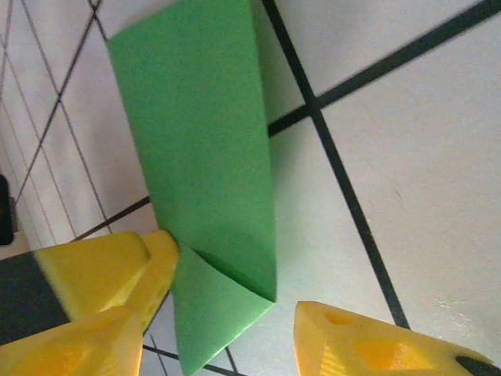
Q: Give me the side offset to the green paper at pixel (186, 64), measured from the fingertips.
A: 0.4 inches to the left
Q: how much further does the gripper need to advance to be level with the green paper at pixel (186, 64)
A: 2.8 inches
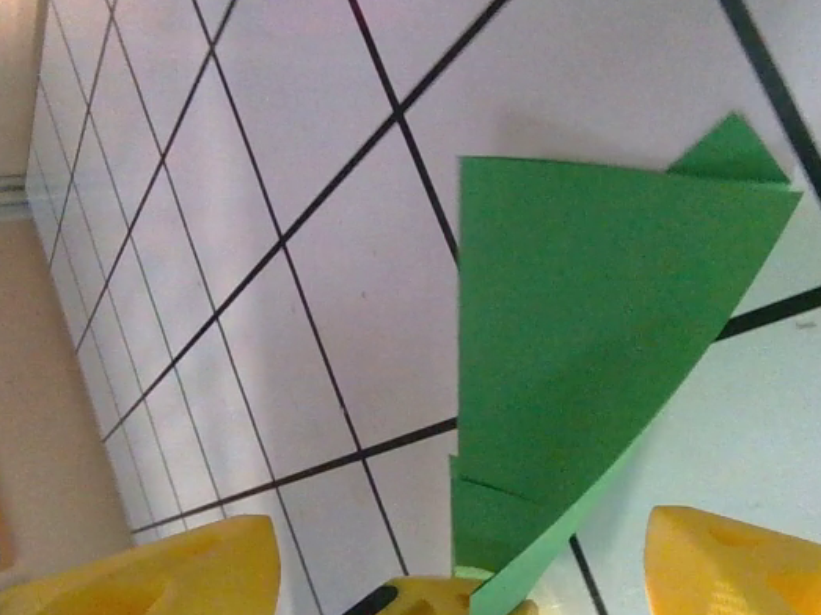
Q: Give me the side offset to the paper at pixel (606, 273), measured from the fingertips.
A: 1.5 inches to the right
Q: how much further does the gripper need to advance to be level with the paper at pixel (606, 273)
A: 3.0 inches
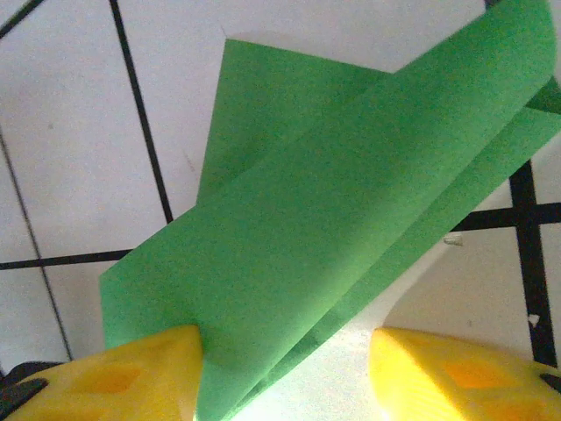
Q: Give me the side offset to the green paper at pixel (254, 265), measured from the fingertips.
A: 0.3 inches to the left
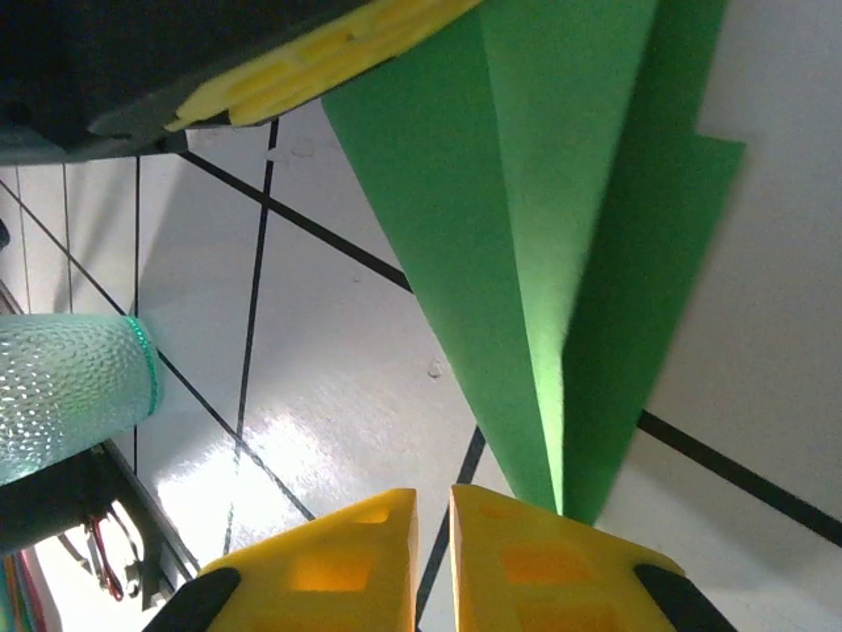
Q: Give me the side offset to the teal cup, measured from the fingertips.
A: 6.0 inches to the left
